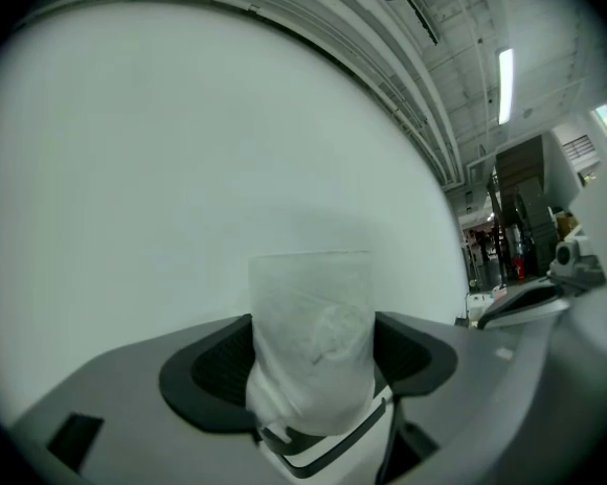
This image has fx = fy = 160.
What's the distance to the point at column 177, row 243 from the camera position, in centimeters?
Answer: about 15 cm
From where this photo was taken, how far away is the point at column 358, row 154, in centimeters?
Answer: about 43 cm
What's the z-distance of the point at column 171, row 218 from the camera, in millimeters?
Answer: about 145 mm
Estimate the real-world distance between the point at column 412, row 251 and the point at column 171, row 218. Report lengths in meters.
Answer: about 0.63 m
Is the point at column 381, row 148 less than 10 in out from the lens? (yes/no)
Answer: no
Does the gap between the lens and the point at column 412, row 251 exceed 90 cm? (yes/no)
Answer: no
